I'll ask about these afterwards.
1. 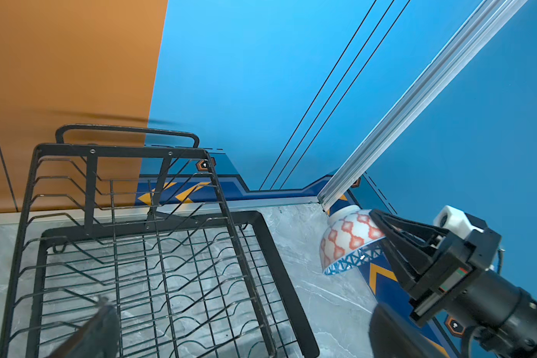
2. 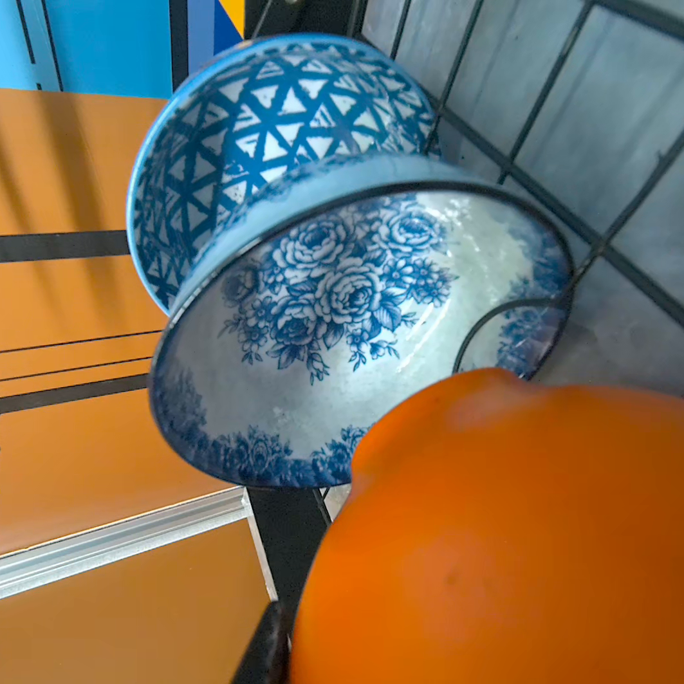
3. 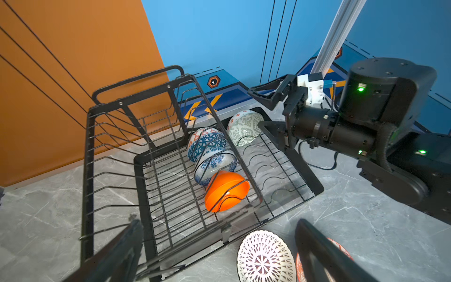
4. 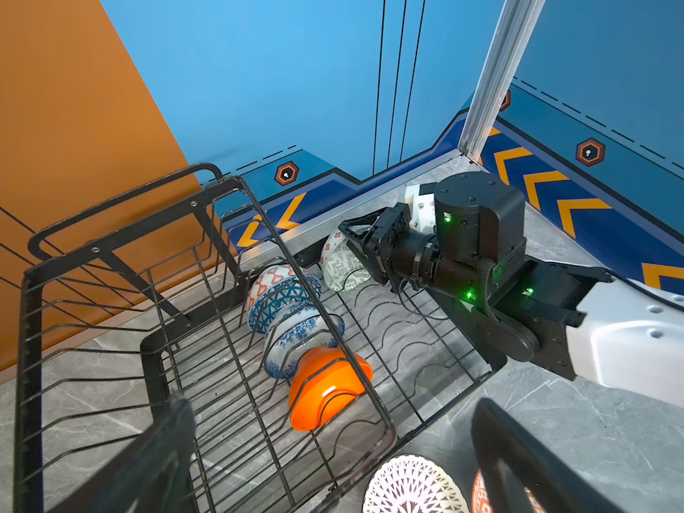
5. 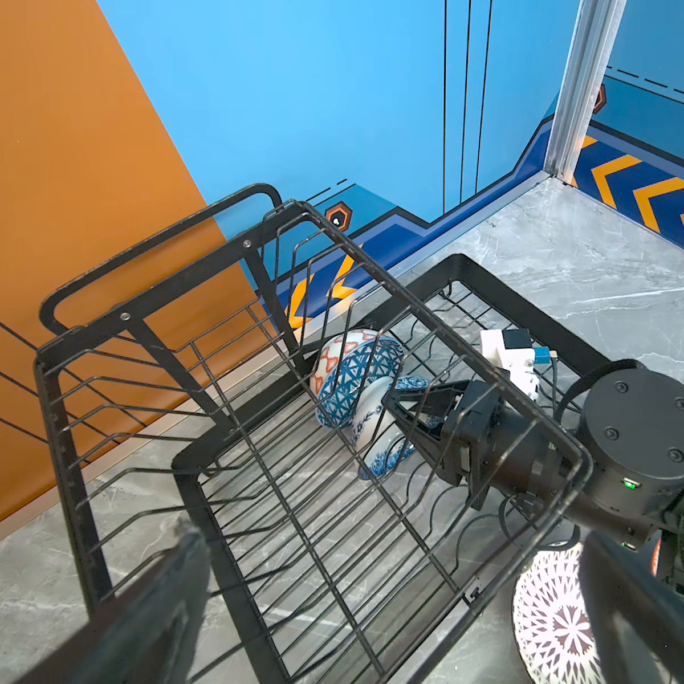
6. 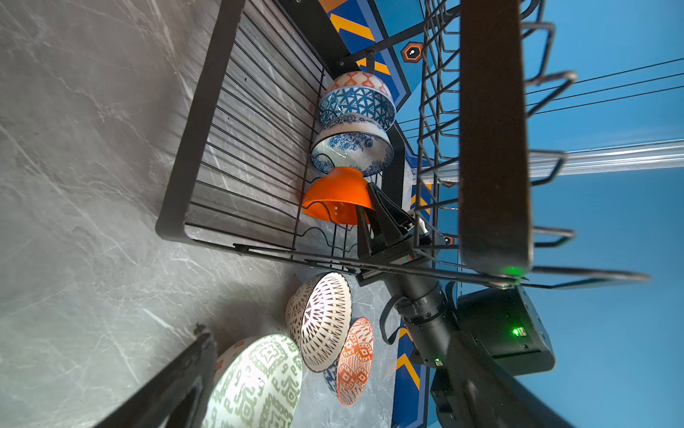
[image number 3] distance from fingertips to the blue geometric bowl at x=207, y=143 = 30.3 cm
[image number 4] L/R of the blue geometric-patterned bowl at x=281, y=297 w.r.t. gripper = Left
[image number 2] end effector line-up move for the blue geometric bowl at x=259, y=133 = Left by 2.0 cm, up by 9.0 cm
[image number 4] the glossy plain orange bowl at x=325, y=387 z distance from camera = 33.0 cm
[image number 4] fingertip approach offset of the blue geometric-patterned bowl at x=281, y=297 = 24.9 cm
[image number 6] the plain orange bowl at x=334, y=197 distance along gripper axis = 19.7 cm
